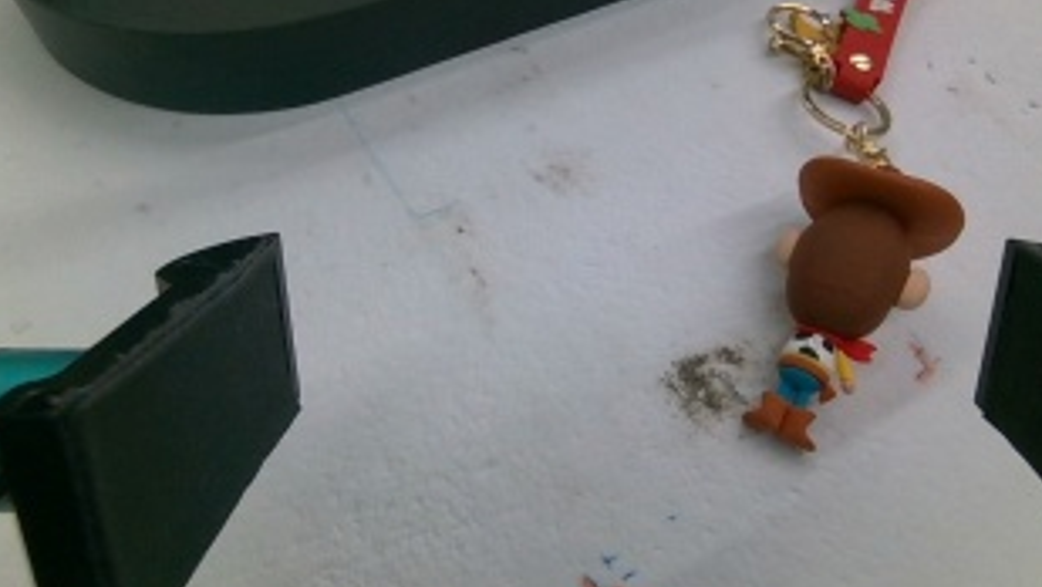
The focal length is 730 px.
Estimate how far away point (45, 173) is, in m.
0.194
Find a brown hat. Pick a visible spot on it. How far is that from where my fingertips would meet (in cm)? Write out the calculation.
Where the fingertips would meet: pixel (629, 267), depth ≈ 11.2 cm
Brown hat: pixel (837, 180), depth ≈ 18.0 cm
Ahead = object depth − fingertip depth = 18.0 − 11.2 = 6.8 cm
Right of the fingertips ≈ 5.8 cm
Down from the fingertips ≈ -1.7 cm
Straight-line distance = √(ahead² + right² + down²) = √(6.8² + 5.8² + (-1.7)²) = 9.1 cm
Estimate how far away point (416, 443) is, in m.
0.159
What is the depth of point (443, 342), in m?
0.174
